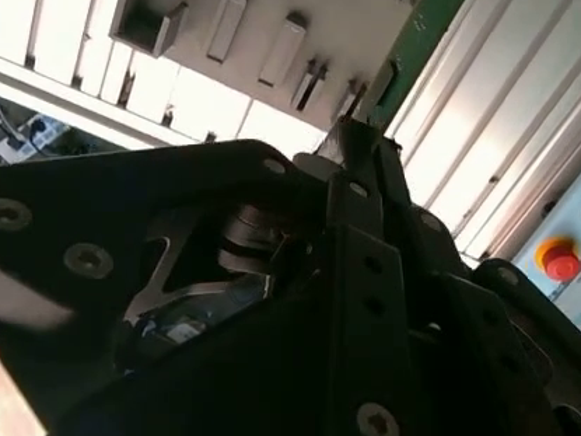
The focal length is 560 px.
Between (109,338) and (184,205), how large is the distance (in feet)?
0.098

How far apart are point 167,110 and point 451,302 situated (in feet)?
1.361

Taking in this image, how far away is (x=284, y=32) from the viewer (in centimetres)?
40.6

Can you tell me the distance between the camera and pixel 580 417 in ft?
0.323

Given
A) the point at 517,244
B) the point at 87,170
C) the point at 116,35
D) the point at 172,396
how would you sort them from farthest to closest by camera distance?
the point at 517,244, the point at 116,35, the point at 87,170, the point at 172,396

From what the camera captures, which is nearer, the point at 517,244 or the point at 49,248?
the point at 49,248

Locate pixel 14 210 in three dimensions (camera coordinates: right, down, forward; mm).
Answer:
(-39, -1, 80)

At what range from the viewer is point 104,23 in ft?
1.429

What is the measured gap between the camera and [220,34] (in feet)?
1.357

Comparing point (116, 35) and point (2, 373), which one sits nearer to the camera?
point (2, 373)

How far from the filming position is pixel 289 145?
0.478m

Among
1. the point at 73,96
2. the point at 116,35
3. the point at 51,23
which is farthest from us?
the point at 73,96

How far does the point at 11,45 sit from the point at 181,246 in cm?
43.0

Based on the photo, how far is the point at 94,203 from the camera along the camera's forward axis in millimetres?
88

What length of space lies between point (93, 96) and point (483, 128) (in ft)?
1.081

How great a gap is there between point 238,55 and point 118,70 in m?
0.105

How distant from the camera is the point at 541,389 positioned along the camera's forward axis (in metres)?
0.083

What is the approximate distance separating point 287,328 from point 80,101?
1.461ft

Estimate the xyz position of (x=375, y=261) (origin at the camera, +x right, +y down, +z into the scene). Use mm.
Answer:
(15, 8, 97)

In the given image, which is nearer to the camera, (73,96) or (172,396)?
(172,396)

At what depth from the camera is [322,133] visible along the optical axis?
1.536 feet

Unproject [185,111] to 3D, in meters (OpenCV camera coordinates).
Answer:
(-0.088, -0.090, 0.471)

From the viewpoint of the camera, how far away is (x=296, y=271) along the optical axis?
11.7 centimetres
